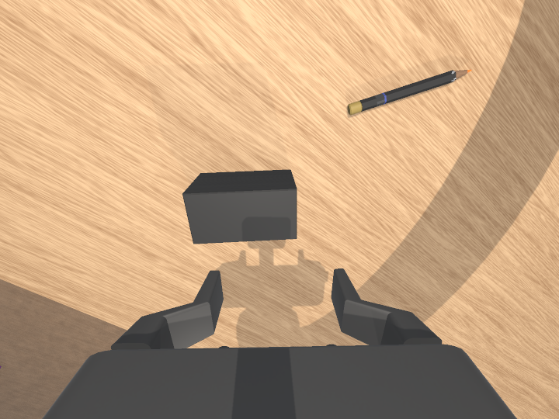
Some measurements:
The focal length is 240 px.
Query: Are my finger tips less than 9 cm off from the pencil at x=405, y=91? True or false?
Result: false
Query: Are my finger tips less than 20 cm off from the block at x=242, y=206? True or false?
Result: true
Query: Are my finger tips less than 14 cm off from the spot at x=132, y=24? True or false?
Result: false
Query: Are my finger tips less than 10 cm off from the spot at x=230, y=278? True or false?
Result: false
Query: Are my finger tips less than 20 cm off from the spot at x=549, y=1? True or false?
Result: false
